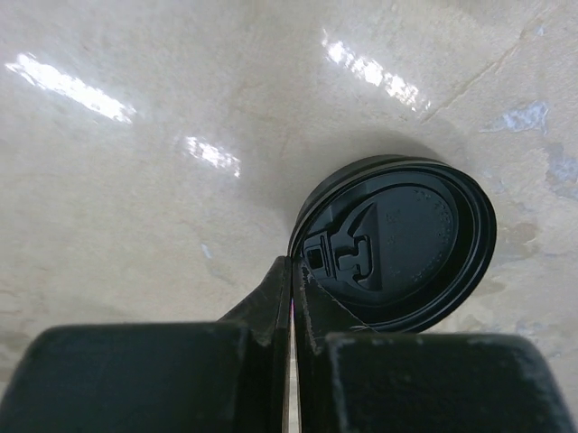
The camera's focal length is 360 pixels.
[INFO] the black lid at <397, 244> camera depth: 0.176 m.
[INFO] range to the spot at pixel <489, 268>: 0.195 m.
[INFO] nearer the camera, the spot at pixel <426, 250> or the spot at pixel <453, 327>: The spot at pixel <426, 250>.
